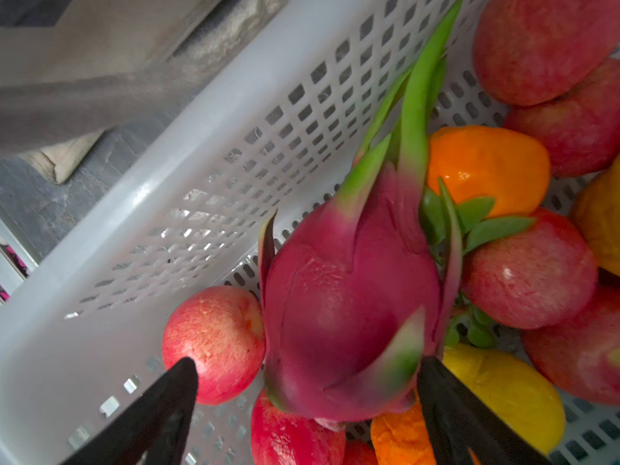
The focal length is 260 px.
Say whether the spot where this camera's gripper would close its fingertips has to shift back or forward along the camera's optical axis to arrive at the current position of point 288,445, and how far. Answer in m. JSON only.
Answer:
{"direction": "forward", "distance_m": 0.051}

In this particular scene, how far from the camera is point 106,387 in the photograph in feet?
0.421

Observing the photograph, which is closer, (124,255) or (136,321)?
(124,255)

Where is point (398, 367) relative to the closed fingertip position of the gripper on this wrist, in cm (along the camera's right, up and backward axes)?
(3.3, 0.3, 0.3)

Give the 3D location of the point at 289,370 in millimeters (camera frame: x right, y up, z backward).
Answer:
(-8, -52, -108)

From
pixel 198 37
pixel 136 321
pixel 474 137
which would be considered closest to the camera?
pixel 474 137

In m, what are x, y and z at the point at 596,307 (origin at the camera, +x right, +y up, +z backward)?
(0.147, -0.036, -0.137)

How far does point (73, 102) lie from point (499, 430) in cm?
14.6

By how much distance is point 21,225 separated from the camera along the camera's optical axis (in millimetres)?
205

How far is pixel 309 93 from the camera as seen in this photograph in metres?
0.097

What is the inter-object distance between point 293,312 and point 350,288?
26mm

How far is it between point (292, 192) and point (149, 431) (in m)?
0.131

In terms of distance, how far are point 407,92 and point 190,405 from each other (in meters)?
0.150

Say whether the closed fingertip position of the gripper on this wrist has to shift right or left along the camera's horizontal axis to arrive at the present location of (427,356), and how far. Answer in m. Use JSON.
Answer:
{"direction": "right", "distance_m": 0.043}

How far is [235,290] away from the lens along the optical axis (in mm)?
161

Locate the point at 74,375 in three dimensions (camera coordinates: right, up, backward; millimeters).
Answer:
(-108, -61, -120)

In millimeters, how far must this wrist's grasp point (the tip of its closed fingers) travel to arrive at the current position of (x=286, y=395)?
22

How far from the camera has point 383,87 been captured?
0.136 metres

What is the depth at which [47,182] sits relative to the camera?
0.197 metres

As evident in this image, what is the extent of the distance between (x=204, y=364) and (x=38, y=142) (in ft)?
0.363

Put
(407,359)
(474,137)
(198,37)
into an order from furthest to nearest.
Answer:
(198,37) → (474,137) → (407,359)

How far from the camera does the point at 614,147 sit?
0.402ft

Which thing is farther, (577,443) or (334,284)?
(577,443)

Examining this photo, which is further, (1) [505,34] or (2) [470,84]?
(2) [470,84]

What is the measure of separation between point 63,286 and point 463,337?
21.3cm

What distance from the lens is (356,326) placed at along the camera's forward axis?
0.098m

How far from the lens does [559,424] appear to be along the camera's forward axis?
0.140 m
